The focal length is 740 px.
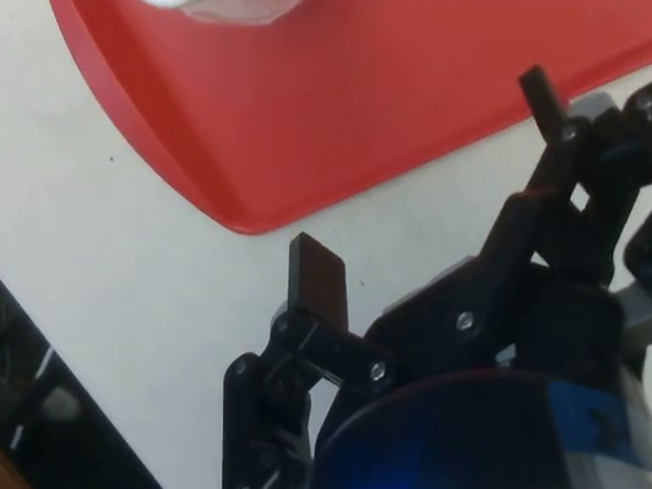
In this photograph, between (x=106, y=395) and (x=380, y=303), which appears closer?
(x=380, y=303)

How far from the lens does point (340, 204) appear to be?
529 mm

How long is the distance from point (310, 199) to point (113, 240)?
0.565 ft

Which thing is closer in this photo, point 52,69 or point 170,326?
point 52,69

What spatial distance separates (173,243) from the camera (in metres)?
0.580

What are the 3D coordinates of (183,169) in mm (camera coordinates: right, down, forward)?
(-99, -52, 521)

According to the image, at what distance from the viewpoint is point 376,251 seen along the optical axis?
1.766ft

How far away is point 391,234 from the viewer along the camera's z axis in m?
0.530

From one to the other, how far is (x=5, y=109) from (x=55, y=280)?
0.145m

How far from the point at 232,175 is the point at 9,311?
136.9 cm

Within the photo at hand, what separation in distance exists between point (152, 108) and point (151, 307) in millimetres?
179

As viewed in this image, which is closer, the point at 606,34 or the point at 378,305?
the point at 606,34

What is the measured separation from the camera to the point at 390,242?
0.533 metres

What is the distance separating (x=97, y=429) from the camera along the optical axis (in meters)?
1.568

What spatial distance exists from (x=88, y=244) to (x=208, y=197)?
12.9 cm

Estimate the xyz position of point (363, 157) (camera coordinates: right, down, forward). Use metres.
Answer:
(0.025, -0.059, 0.507)

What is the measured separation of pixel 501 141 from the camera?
480 millimetres

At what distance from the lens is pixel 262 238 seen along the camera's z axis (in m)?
0.557

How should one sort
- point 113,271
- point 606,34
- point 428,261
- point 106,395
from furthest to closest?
point 106,395, point 113,271, point 428,261, point 606,34

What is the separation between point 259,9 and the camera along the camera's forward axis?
0.302 metres

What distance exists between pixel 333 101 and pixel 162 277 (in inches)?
8.23

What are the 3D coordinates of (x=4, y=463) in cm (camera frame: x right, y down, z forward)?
(-35.7, 24.4, 82.8)

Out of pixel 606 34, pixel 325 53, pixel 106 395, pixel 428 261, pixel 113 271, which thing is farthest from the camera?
pixel 106 395
